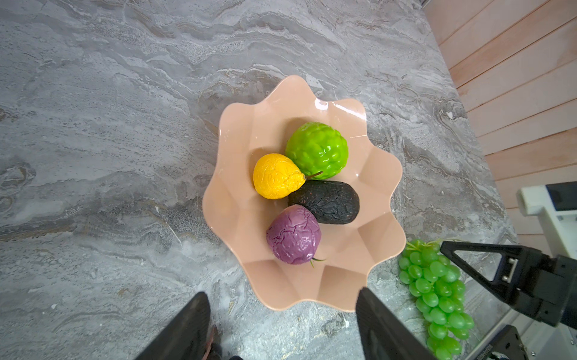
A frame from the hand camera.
the move from the fruit bowl at 257,128 to the small yellow plastic fruit at 277,176 in camera left/right, up/down, forward/back?
[A] right 0.025 m, up 0.057 m, back 0.028 m
[B] right 0.025 m, down 0.057 m, back 0.028 m
[C] left 0.025 m, up 0.057 m, back 0.028 m
[D] left 0.025 m, down 0.057 m, back 0.028 m
B
In the camera frame, which vertical direction should the end effector take to move away from the bumpy green ball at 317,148: up or down?
[A] up
[B] down
B
In image coordinates, is the end effector's position right of the bumpy green ball?
[A] Yes
[B] No
B
In camera terms, the target is the small purple plastic fruit at 293,233: what left/right, up/down and forward/back move should the fruit bowl at 257,128 make to get there?
[A] right 0.042 m, down 0.110 m, back 0.047 m
[B] left 0.042 m, down 0.110 m, back 0.047 m
[C] left 0.042 m, up 0.110 m, back 0.047 m
[D] right 0.042 m, up 0.110 m, back 0.047 m
A
Would advancing the gripper 0.2 m along its pointing direction leave the fingertips short of the point level with the bumpy green ball?
[A] No
[B] Yes
A
